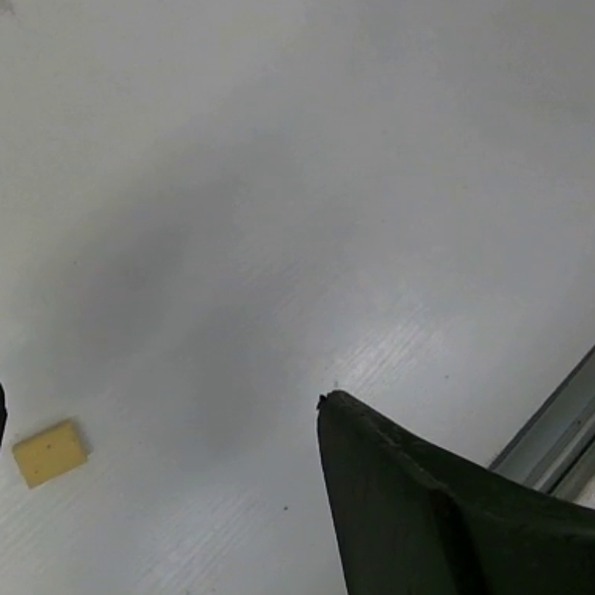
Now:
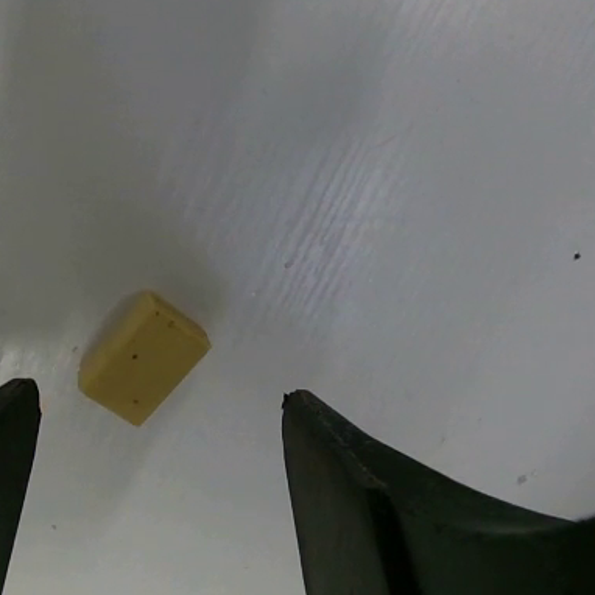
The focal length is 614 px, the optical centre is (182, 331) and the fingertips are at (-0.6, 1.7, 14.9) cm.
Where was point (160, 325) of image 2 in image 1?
[69, 436]
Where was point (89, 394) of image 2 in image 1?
[15, 458]
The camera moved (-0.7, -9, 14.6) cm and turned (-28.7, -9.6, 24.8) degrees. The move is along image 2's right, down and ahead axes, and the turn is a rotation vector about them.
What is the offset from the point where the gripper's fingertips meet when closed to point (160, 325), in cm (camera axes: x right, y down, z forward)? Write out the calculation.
Match in image 1: (69, 436)
Lens distortion: small
With the camera's turn undone = (69, 436) rotated by (28.7, 9.6, -24.8) degrees = (158, 146)
Shift in y = 146 - 325 = -179 px
Pixels from centre = 146 - 331 = -185 px
Depth = (focal length * move down - pixels from centre * move ahead) / shift = (614 * (-9) - (-185) * 14.6) / (-179) = (-5526 - (-2701)) / (-179) = -2825 / (-179) = 15.8 cm
Right of the camera = (x - centre x) * depth / focal length = (160 - 182) * 15.8 / 614 = -0.6 cm
Down from the camera = (y - centre y) * depth / focal length = (325 - 331) * 15.8 / 614 = -0.2 cm
From the fingertips = (right, down, depth) - fingertips = (-0.6, -0.2, 15.8) - (-0.6, 1.7, 14.9) = (0.0, -1.9, 0.9) cm
Between the fingers? no
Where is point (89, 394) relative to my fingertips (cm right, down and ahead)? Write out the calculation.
Match in image 1: (15, 458)
Lens distortion: small
With the camera's turn undone = (15, 458) rotated by (28.7, 9.6, -24.8) degrees = (121, 189)
Shift in y = 189 - 394 = -205 px
Pixels from centre = 189 - 331 = -142 px
Depth = (focal length * move down - pixels from centre * move ahead) / shift = (614 * (-9) - (-142) * 14.6) / (-205) = (-5526 - (-2073.2)) / (-205) = -3452.8 / (-205) = 16.8 cm
Right of the camera = (x - centre x) * depth / focal length = (89 - 182) * 16.8 / 614 = -2.5 cm
Down from the camera = (y - centre y) * depth / focal length = (394 - 331) * 16.8 / 614 = 1.7 cm
From the fingertips = (right, down, depth) - fingertips = (-2.5, 1.7, 16.8) - (-0.6, 1.7, 14.9) = (-1.9, 0.0, 1.9) cm
Between the fingers? maybe
